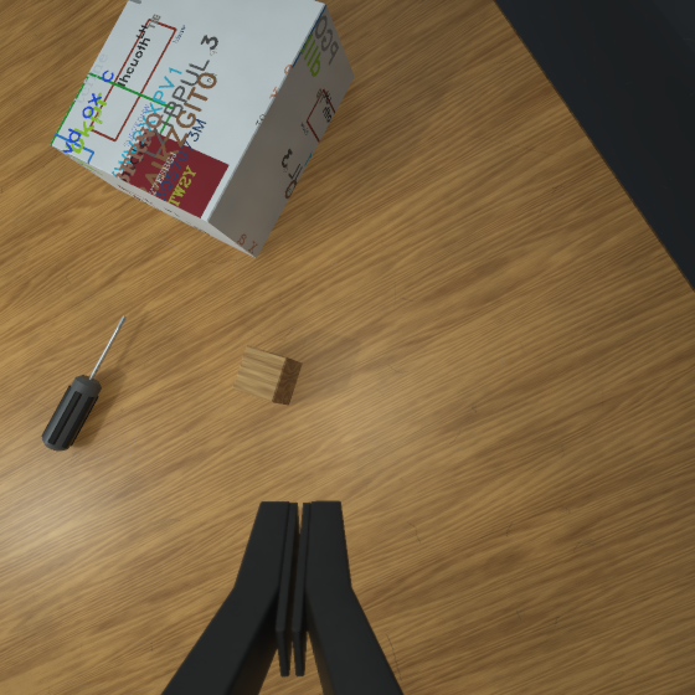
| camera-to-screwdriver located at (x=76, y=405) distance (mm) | 405 |
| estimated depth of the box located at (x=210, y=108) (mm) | 349 |
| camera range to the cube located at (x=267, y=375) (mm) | 357 |
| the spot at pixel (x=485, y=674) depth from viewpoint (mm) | 325 |
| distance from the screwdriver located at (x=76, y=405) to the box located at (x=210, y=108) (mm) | 232 |
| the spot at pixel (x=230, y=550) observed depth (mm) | 377 |
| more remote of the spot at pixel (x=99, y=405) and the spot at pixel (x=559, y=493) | spot at pixel (x=99, y=405) |
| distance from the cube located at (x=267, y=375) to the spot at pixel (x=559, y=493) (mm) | 194 |
